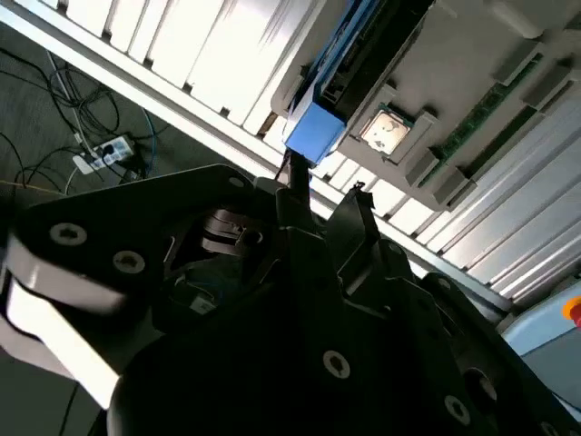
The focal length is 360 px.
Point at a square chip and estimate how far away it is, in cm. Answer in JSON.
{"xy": [386, 133], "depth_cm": 31.8}
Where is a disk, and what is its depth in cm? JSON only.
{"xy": [315, 135], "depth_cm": 18.0}
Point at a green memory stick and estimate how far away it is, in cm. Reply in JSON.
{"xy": [486, 108], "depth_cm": 29.6}
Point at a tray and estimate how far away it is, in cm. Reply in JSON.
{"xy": [472, 54], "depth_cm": 29.2}
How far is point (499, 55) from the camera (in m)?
0.291
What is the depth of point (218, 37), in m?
0.303
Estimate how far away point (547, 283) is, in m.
0.415
